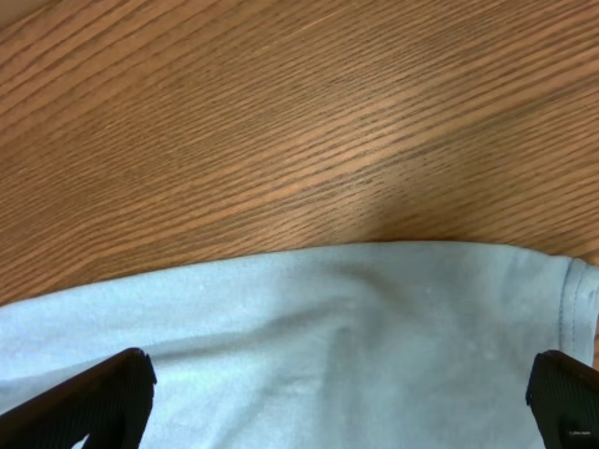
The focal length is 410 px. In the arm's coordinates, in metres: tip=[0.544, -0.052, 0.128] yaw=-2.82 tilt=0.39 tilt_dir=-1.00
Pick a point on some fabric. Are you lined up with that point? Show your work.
Fabric: at (348, 347)
Going straight down, the gripper lands at: (365, 273)
Error right in the image ≈ -0.009 m
Error up in the image ≈ -0.041 m
Image right, in the arm's axes = (cos(yaw), sin(yaw)) = (cos(-2.82), sin(-2.82)) = (-0.949, -0.316)
Image up, in the arm's axes = (-sin(yaw), cos(yaw)) = (0.316, -0.949)
Move = error right · image right + error up · image up = -0.009 · (-0.949, -0.316) + (-0.041) · (0.316, -0.949) = (-0.004, 0.042) m
Goal = tip + move = (0.544, -0.052) + (-0.004, 0.042) = (0.540, -0.010) m
Distance to move = √((-0.004)² + 0.042²) = 0.042 m
Lined up (within 0.02 m)? 0.042 ≥ 0.02, so no
